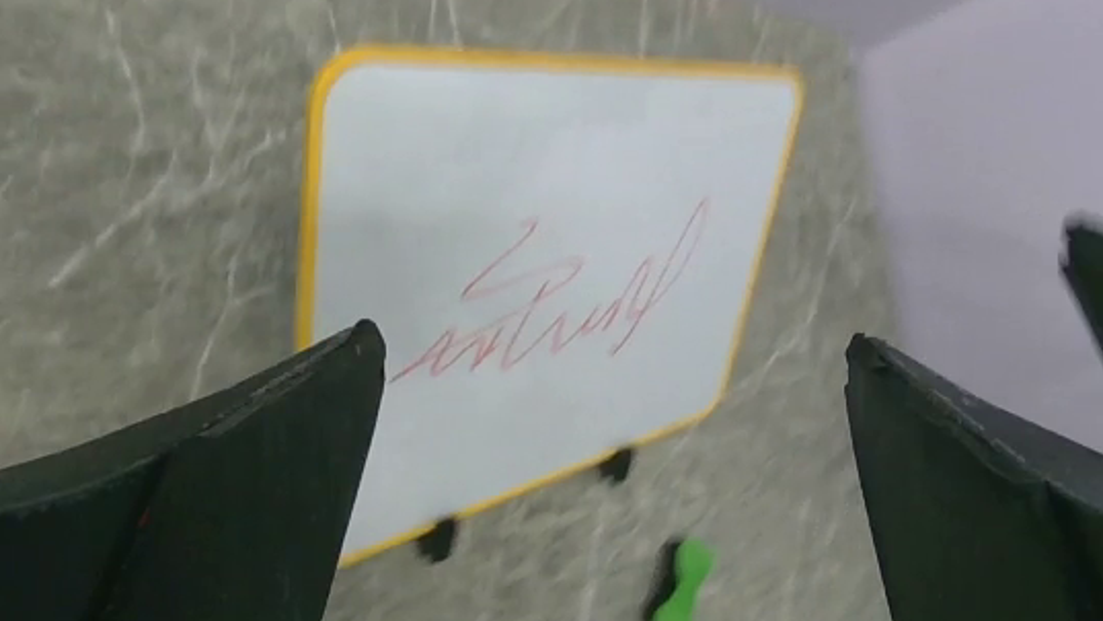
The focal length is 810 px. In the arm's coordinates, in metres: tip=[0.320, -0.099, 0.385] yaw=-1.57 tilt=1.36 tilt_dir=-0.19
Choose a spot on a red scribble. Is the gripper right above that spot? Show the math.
Red scribble: at (508, 340)
Where the gripper would land: (145, 496)
Offset right in the image ≈ 0.142 m
Offset up in the image ≈ 0.092 m
Image right, in the arm's axes = (cos(yaw), sin(yaw)) = (cos(-1.57), sin(-1.57)) = (0.001, -1.000)
Image up, in the arm's axes = (-sin(yaw), cos(yaw)) = (1.000, 0.001)
Move = offset right × image right + offset up × image up = 0.142 × (0.001, -1.000) + 0.092 × (1.000, 0.001) = (0.092, -0.142) m
New position = tip + move = (0.320, -0.099) + (0.092, -0.142) = (0.412, -0.241) m
Distance to move = √(0.092² + (-0.142)²) = 0.169 m
Lined up (within 0.02 m)? 0.169 ≥ 0.02, so no
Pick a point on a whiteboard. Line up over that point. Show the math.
Whiteboard: at (545, 227)
Where the gripper would land: (145, 496)
Offset right in the image ≈ 0.133 m
Offset up in the image ≈ 0.144 m
Image right, in the arm's axes = (cos(yaw), sin(yaw)) = (cos(-1.57), sin(-1.57)) = (0.001, -1.000)
Image up, in the arm's axes = (-sin(yaw), cos(yaw)) = (1.000, 0.001)
Move = offset right × image right + offset up × image up = 0.133 × (0.001, -1.000) + 0.144 × (1.000, 0.001) = (0.144, -0.133) m
New position = tip + move = (0.320, -0.099) + (0.144, -0.133) = (0.464, -0.232) m
Distance to move = √(0.144² + (-0.133)²) = 0.196 m
Lined up before moving (within 0.02 m)? 0.196 ≥ 0.02, so no
